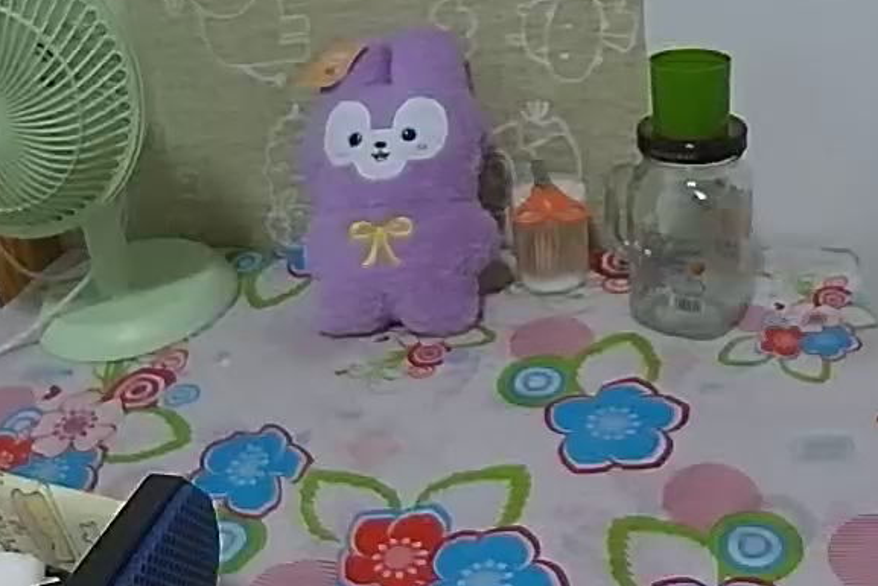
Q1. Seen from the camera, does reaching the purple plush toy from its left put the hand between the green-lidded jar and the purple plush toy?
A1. no

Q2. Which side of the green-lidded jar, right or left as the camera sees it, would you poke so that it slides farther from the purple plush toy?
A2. left

